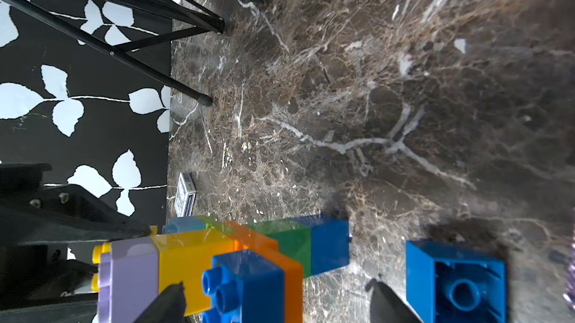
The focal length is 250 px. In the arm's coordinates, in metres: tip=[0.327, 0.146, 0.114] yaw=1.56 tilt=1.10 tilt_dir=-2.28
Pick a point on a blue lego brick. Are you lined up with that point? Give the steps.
Blue lego brick: pixel (454, 278)
Where the gripper would land, going straight down: (273, 295)
Error right in the picture ≈ 0.027 m
Error up in the picture ≈ -0.002 m
Picture right, in the arm's axes = (cos(yaw), sin(yaw)) = (cos(1.56), sin(1.56)) = (0.011, 1.000)
Picture up, in the arm's axes = (-sin(yaw), cos(yaw)) = (-1.000, 0.011)
Move = error right × picture right + error up × picture up = 0.027 × (0.011, 1.000) + (-0.002) × (-1.000, 0.011) = (0.002, 0.027) m
Target = tip + move = (0.327, 0.146) + (0.002, 0.027) = (0.329, 0.173) m
Length of the move = √(0.002² + 0.027²) = 0.027 m
Lined up (within 0.02 m)? 0.027 ≥ 0.02, so no
